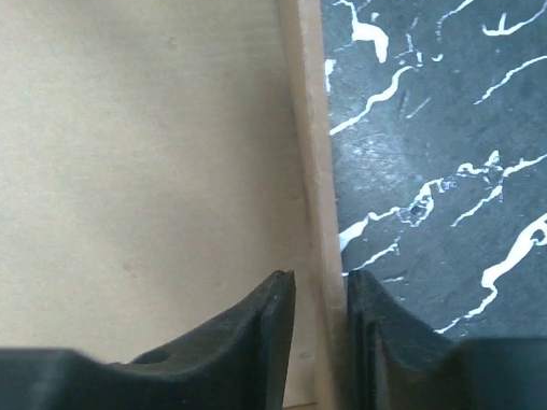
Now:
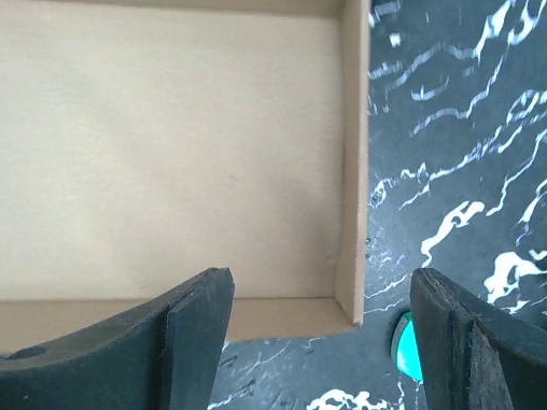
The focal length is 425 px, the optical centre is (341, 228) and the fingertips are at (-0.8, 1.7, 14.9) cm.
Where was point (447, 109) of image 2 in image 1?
[541, 55]
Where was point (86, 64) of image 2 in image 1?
out of view
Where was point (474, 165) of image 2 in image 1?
out of view
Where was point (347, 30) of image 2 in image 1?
out of view
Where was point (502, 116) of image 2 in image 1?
out of view
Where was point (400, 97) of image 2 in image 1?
[462, 33]
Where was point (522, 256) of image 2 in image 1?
out of view
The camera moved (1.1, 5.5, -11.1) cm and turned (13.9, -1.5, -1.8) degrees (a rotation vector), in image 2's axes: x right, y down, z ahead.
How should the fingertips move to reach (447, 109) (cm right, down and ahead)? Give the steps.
In image 1: (541, 55)
Lens distortion: small
With the camera's turn undone = (541, 55) rotated by (-13.9, 1.5, 1.8) degrees = (545, 171)
Shift in x = 545 - 447 = 98 px
Pixels from centre = 545 - 341 = 204 px
Depth = (focal length × move right - pixels from centre × move ahead) / shift = (425 × 1.1 - 204 × (-11.1)) / 98 = (467.5 - (-2264.4)) / 98 = 2731.9 / 98 = 27.9 cm
Right of the camera = (x - centre x) × depth / focal length = (447 - 341) × 27.9 / 425 = 7.0 cm
Down from the camera = (y - centre y) × depth / focal length = (109 - 228) × 27.9 / 425 = -7.8 cm
Offset = (right, down, depth) - fingertips = (7.0, -7.8, 27.9) - (-0.8, 1.7, 14.9) = (7.8, -9.5, 13.0) cm
Would the fingertips close on that exact spot? no
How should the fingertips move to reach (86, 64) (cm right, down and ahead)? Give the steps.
In image 1: out of view, so can't triangulate
Depth by eye ≈ 24.8 cm
Right of the camera ≈ -15.1 cm
Down from the camera ≈ -9.8 cm
Offset = (right, down, depth) - fingertips = (-15.1, -9.8, 24.8) - (-0.8, 1.7, 14.9) = (-14.3, -11.5, 9.9) cm
Would the fingertips close on that exact spot? no
